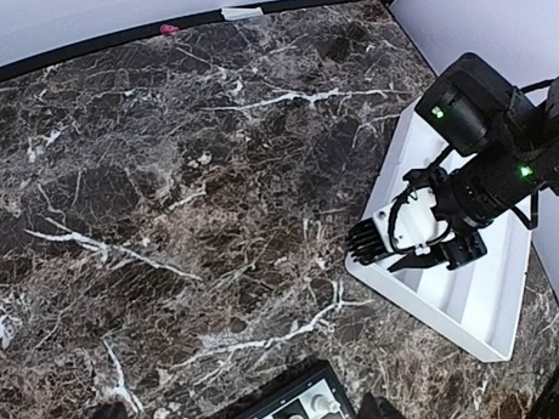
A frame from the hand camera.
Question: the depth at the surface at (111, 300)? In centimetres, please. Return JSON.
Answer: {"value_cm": 34.3}

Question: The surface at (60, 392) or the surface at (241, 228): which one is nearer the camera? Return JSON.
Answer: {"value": "surface at (60, 392)"}

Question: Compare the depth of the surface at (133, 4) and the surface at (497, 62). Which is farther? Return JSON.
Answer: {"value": "surface at (497, 62)"}

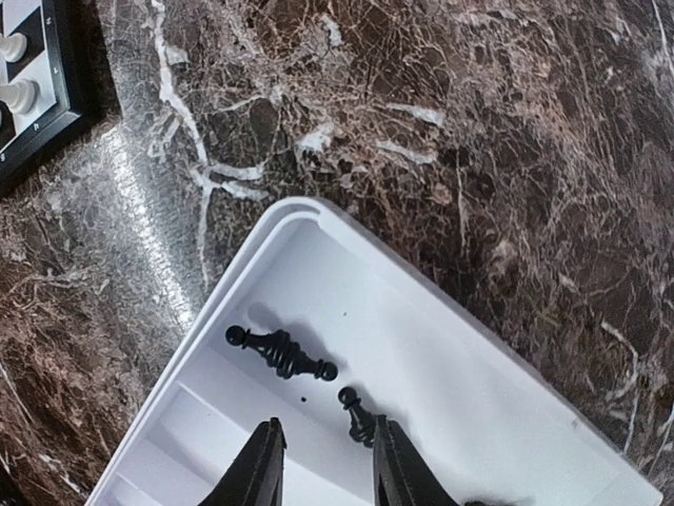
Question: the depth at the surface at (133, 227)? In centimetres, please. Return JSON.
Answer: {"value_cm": 14.7}

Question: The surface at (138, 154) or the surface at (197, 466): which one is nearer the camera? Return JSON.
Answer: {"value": "surface at (138, 154)"}

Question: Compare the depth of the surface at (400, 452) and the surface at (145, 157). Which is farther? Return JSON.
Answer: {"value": "surface at (145, 157)"}

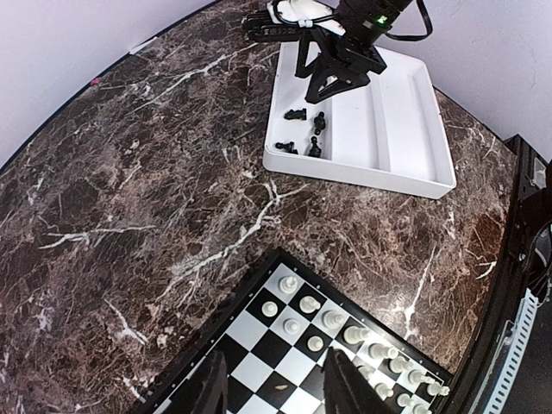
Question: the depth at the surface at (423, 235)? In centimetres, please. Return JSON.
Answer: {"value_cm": 36.3}

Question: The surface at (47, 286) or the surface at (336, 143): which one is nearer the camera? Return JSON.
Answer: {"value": "surface at (47, 286)"}

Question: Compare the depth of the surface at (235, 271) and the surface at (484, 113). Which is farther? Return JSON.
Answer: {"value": "surface at (484, 113)"}

